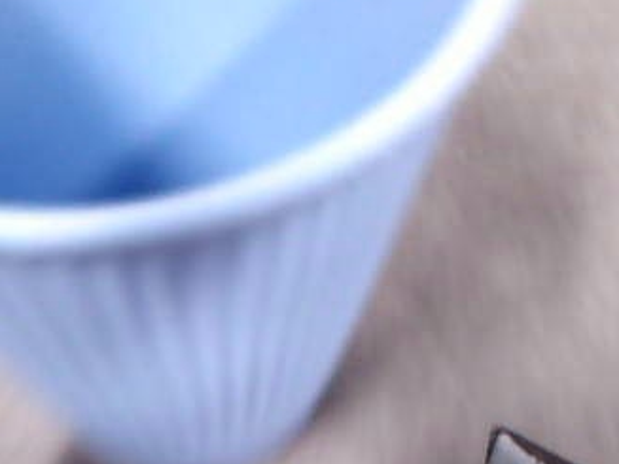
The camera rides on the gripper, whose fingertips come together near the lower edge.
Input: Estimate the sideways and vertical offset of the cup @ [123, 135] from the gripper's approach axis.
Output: Move the gripper 0.012 m left and 0.044 m up.
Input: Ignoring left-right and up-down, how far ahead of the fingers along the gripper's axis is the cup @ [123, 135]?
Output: About 0.027 m.
